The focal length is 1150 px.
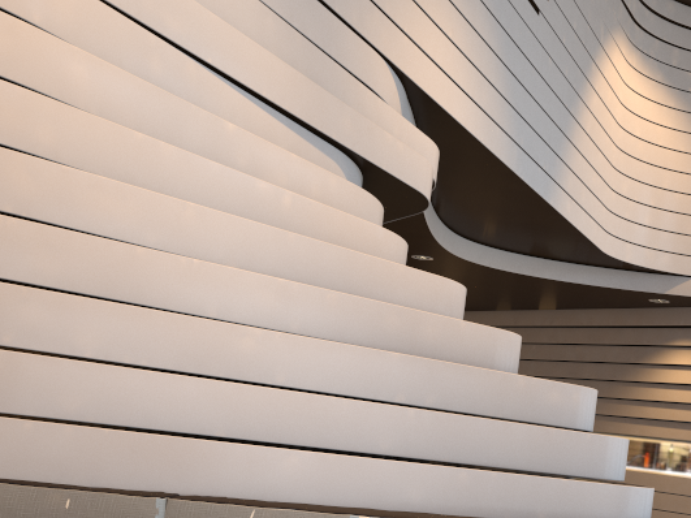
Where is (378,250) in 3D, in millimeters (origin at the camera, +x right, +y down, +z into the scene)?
(131, -31, 4623)

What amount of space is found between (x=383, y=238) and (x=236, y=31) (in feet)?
3.21

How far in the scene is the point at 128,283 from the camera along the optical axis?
3423 millimetres

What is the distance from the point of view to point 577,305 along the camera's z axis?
38.5ft

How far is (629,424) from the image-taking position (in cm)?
1153

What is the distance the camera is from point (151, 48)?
12.6ft

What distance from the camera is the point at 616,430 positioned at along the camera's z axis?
1165cm

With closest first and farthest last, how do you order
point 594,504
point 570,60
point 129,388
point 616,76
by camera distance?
1. point 129,388
2. point 594,504
3. point 570,60
4. point 616,76

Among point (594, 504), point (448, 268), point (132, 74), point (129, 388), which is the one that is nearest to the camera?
point (129, 388)

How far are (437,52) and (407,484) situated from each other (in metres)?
2.99

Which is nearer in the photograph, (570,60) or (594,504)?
(594,504)

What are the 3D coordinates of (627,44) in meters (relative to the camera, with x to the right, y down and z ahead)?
(2.36, -1.77, 9.79)

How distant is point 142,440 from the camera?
3270 mm

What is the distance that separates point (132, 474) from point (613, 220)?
7.14m

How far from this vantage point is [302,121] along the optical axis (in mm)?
4716

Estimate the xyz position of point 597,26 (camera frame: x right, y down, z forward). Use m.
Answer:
(1.91, -1.74, 8.88)

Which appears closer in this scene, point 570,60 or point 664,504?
point 570,60

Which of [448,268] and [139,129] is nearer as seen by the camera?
[139,129]

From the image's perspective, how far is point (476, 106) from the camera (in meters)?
6.61

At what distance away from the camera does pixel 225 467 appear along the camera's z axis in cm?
336

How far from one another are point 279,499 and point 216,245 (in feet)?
2.77

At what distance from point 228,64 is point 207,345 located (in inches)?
46.5

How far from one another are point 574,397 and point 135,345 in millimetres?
1800
